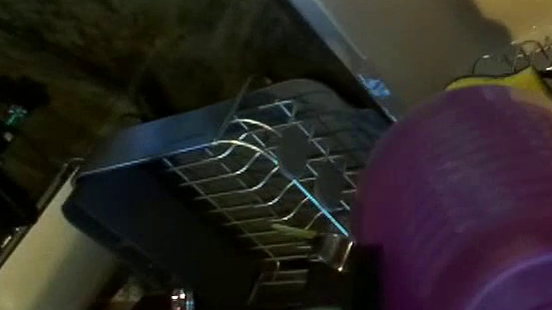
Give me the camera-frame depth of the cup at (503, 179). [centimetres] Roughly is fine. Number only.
14
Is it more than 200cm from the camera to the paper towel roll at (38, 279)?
no
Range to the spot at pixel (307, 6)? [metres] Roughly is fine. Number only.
0.78
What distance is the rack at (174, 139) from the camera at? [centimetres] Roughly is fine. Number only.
88
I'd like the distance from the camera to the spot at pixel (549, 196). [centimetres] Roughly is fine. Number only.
13
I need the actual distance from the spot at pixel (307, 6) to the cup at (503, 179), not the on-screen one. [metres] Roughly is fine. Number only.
0.65
